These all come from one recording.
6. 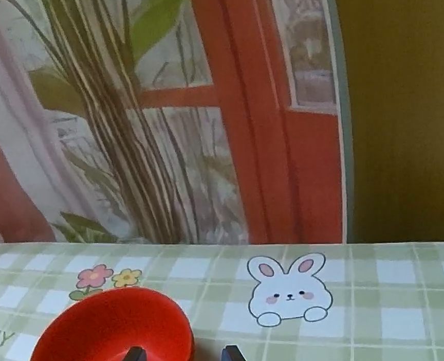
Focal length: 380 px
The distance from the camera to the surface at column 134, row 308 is 10.3 inches.
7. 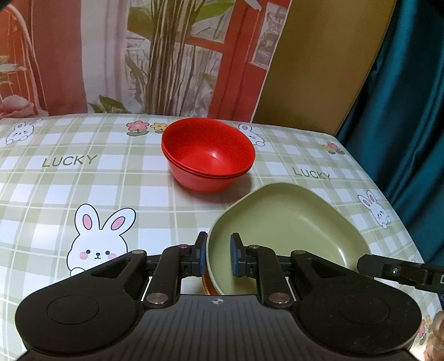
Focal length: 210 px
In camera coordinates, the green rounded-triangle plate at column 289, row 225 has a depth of 7.5 inches.
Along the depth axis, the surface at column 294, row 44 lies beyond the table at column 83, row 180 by 6.1 inches.
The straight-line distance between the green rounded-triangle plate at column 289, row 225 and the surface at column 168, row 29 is 14.5 inches.
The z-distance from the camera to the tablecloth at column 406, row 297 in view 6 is 11.1 inches.
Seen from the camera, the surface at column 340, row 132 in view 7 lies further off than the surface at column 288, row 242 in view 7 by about 14.9 inches.
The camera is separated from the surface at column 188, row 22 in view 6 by 12.1 inches.
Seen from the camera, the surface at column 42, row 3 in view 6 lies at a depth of 12.0 inches.
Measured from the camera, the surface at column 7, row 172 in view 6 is 17.4 inches away.
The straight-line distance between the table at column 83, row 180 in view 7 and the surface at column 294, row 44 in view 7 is 19.9 inches.
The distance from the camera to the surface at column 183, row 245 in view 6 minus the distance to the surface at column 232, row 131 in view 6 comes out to 2.4 inches.
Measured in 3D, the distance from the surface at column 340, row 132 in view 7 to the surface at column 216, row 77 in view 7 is 17.0 inches.
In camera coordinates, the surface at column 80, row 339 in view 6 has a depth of 10.0 inches.
